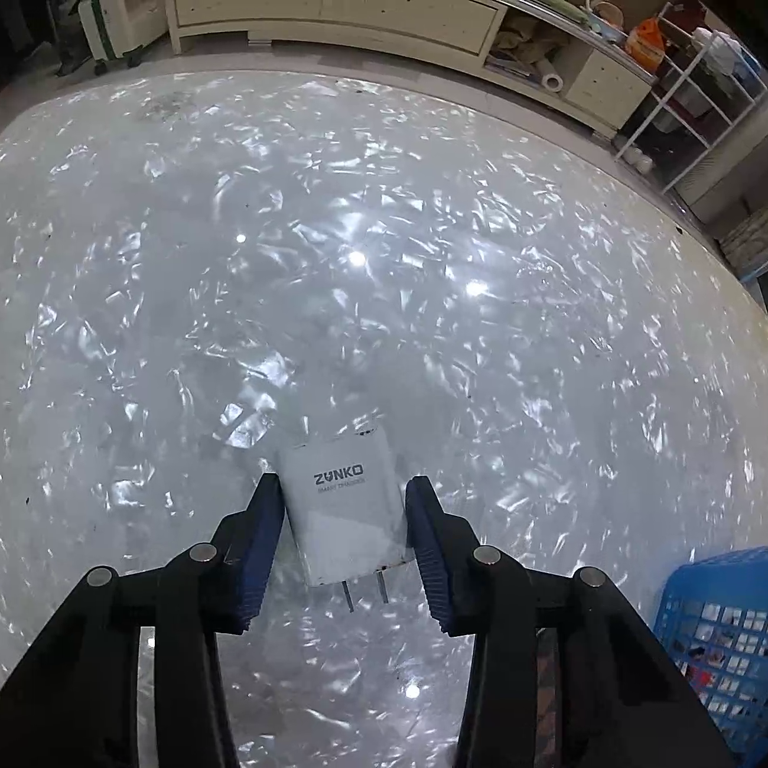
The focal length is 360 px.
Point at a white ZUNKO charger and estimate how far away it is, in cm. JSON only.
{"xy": [343, 507], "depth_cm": 9.7}
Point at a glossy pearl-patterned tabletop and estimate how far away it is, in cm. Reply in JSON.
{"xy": [298, 266], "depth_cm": 15.4}
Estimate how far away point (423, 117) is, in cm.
19.0
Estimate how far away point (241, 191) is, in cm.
16.0
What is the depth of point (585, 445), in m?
0.149
